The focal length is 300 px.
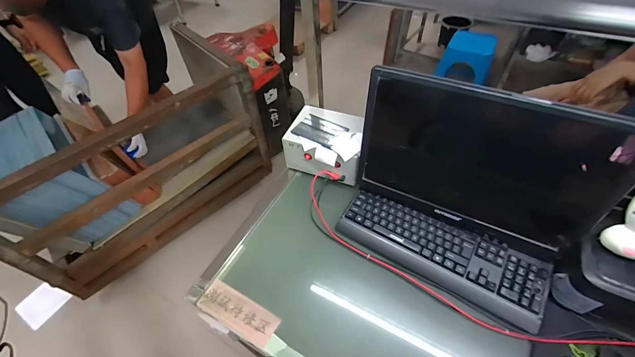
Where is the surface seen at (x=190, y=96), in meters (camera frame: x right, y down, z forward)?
(-0.504, -0.326, 1.184)

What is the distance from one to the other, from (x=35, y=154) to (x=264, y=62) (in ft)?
3.081

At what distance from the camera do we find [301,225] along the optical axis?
748 mm

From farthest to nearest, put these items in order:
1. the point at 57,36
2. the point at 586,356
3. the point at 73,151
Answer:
the point at 57,36 > the point at 73,151 > the point at 586,356

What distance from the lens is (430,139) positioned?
1289mm

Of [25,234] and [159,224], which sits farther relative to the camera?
[159,224]

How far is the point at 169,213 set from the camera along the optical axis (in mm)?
1385

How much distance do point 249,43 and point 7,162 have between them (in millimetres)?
1045

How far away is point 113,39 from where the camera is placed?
1133mm

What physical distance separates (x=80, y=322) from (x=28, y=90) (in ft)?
3.938

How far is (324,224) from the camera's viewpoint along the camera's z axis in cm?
73.1

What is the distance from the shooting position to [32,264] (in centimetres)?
103.3

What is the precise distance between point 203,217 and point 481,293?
1.285 meters

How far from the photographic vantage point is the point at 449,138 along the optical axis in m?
1.179

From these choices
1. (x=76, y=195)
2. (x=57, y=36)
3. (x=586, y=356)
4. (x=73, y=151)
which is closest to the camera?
(x=586, y=356)

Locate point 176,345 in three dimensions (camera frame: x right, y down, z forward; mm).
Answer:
(-615, 732, 1305)

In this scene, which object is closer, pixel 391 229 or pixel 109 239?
pixel 391 229

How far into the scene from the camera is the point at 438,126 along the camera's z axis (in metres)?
1.230

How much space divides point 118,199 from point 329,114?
922mm

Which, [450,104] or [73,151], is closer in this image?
[73,151]

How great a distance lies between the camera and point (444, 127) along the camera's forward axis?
1192 millimetres

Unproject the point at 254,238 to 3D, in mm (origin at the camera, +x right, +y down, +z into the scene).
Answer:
(-156, 147, 739)

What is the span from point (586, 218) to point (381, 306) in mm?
455
